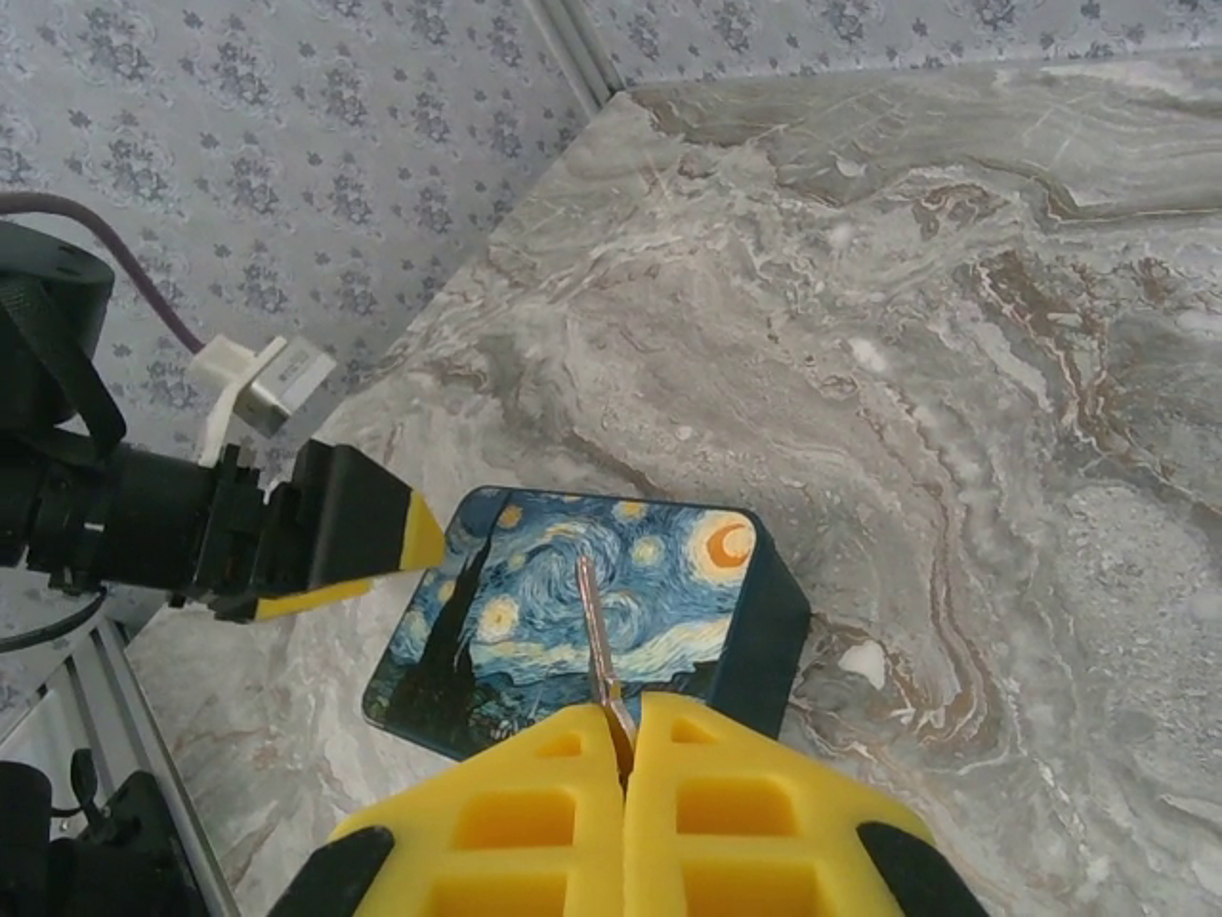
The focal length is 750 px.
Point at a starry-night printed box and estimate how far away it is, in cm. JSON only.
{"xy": [707, 612], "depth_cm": 28.8}
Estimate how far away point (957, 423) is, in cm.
36.9
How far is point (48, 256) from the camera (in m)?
0.27
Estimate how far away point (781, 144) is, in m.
0.58
